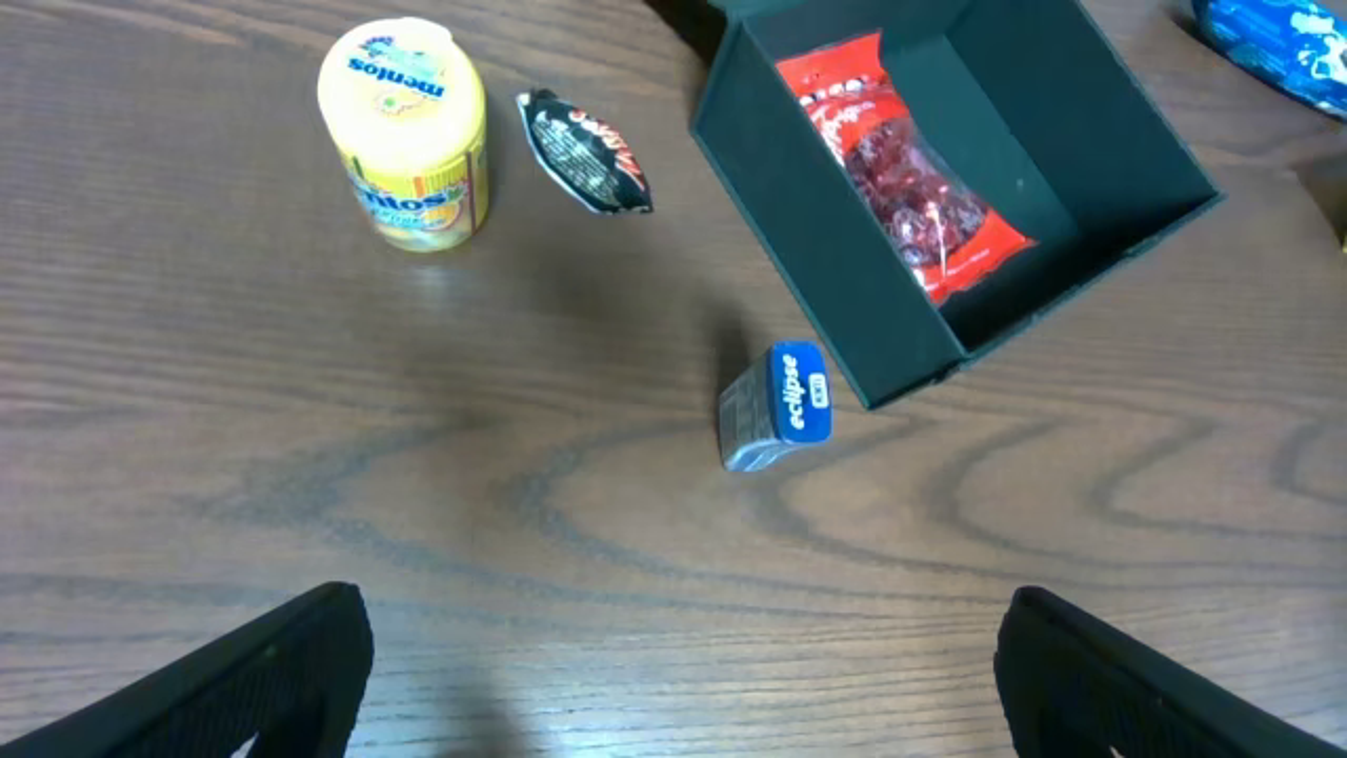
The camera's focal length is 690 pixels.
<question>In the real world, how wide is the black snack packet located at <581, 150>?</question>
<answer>3.6 centimeters</answer>
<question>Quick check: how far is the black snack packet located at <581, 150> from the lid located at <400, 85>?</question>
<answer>10.8 centimeters</answer>
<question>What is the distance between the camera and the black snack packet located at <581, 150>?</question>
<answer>33.2 centimeters</answer>
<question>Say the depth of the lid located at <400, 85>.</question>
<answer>23.6 centimeters</answer>
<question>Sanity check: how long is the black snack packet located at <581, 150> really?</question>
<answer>8.5 centimeters</answer>
